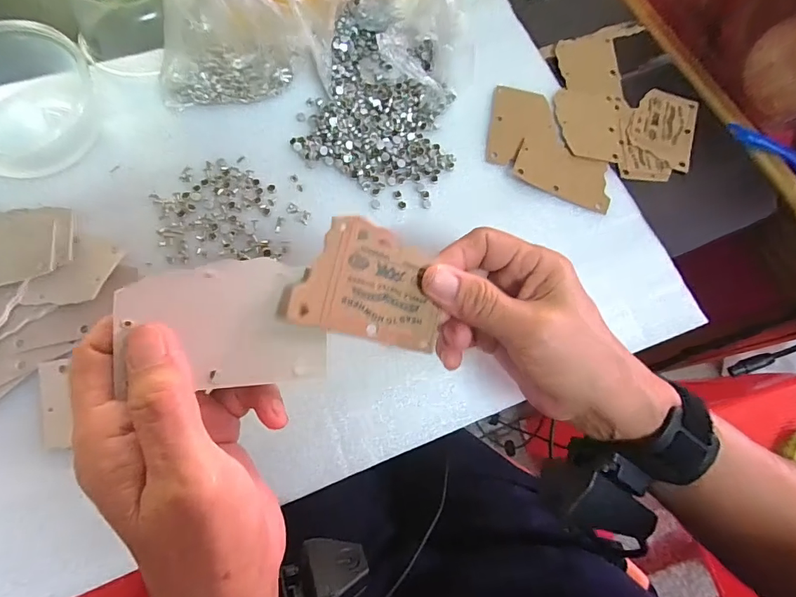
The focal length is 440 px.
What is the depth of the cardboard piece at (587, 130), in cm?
36.9
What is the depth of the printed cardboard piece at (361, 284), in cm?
21.2
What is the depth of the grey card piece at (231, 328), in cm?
19.0
